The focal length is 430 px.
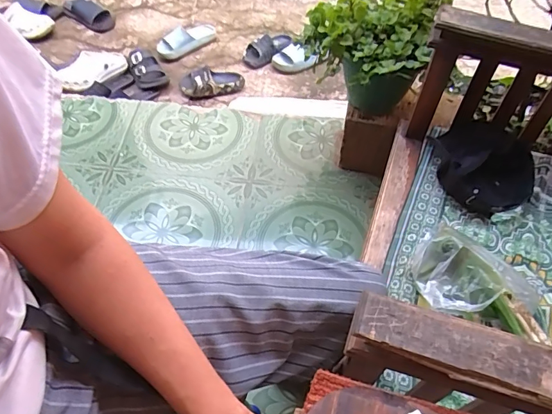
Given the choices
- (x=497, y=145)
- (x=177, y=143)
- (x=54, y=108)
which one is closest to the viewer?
(x=54, y=108)

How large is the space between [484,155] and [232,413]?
762mm

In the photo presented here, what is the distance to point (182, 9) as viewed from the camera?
2079 millimetres

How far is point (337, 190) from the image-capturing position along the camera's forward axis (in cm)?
123.8

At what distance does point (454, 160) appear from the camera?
2.763 feet

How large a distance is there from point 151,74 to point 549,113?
4.346ft

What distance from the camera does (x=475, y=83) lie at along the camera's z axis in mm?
870

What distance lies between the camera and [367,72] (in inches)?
39.01

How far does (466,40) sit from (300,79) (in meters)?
0.97

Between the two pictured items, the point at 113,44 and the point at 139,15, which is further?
the point at 139,15

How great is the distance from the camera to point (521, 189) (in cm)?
84.2

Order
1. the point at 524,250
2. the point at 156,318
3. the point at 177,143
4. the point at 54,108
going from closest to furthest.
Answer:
the point at 54,108, the point at 156,318, the point at 524,250, the point at 177,143

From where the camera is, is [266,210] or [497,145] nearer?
[497,145]

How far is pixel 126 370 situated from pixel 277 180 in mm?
919

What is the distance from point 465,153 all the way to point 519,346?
1.915ft

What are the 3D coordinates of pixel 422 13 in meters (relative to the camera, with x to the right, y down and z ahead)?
(0.343, -0.445, 1.034)

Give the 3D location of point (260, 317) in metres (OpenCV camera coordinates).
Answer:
(-0.016, 0.120, 0.455)

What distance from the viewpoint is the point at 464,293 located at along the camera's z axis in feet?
2.23

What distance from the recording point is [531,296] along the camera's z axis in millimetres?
673

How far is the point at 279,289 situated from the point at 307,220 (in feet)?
2.36

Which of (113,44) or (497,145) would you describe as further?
(113,44)

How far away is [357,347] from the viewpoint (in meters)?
0.45

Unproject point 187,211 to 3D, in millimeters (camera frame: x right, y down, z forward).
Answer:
(-239, 17, 1195)
